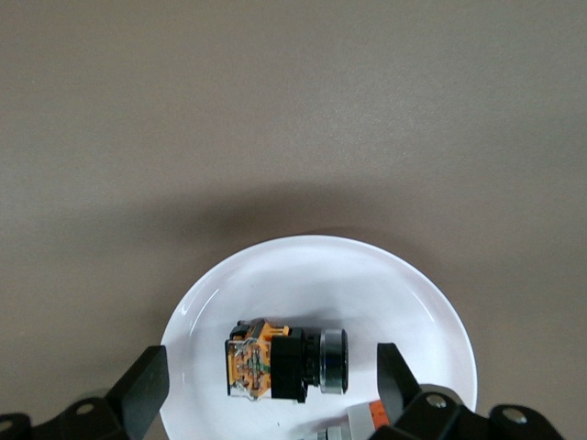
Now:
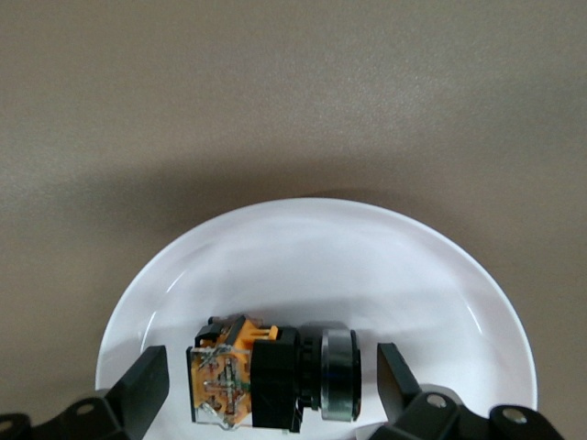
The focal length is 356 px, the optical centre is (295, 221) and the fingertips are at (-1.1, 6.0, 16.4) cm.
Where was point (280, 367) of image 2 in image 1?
[291, 354]
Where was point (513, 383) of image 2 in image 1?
[460, 368]
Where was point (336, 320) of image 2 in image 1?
[331, 321]
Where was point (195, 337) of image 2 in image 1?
[230, 334]
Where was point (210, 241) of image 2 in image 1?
[239, 265]
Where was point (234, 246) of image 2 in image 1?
[256, 268]
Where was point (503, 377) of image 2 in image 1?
[453, 364]
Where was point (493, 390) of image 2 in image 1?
[447, 374]
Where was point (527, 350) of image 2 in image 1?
[469, 348]
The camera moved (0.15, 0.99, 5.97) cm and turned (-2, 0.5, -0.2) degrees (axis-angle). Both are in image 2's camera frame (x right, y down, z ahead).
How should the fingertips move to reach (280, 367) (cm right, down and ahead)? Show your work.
Same point in image 1: (291, 354)
Lens distortion: small
Without the rotation = (291, 354) rotated by (2, -0.5, 0.2) degrees = (288, 340)
Disparity in y = 340 − 367 = -27 px
Pixels from centre = 340 − 221 = 119 px
Depth = (focal length × move down − pixels from centre × move ahead) ÷ disparity = (356 × 0.99 − 119 × 5.97) ÷ (-27) = (352.44 − 710.43) ÷ (-27) = -357.99 ÷ (-27) = 13.3 cm
Right of the camera = (x − centre x) × depth ÷ focal length = (280 − 295) × 13.3 ÷ 356 = -0.6 cm
Down from the camera = (y − centre y) × depth ÷ focal length = (367 − 221) × 13.3 ÷ 356 = 5.5 cm
Offset = (right, down, depth) − fingertips = (-0.6, 5.5, 13.3) − (-1.1, 6.0, 16.4) = (0.5, -0.5, -3.1) cm
Would the fingertips close on that exact spot? maybe
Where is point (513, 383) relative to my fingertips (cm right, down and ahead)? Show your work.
Same point in image 1: (460, 368)
Lens distortion: small
Without the rotation = (460, 368) rotated by (2, -0.5, 0.2) degrees = (454, 354)
Disparity in x = 454 − 513 = -59 px
Pixels from centre = 454 − 295 = 159 px
Depth = (focal length × move right − pixels from centre × move ahead) ÷ disparity = (356 × 0.15 − 159 × 5.97) ÷ (-59) = (53.4 − 949.23) ÷ (-59) = -895.83 ÷ (-59) = 15.2 cm
Right of the camera = (x − centre x) × depth ÷ focal length = (513 − 295) × 15.2 ÷ 356 = 9.3 cm
Down from the camera = (y − centre y) × depth ÷ focal length = (383 − 221) × 15.2 ÷ 356 = 6.9 cm
Offset = (right, down, depth) − fingertips = (9.3, 6.9, 15.2) − (-1.1, 6.0, 16.4) = (10.4, 0.9, -1.2) cm
Would the fingertips close on that exact spot? no
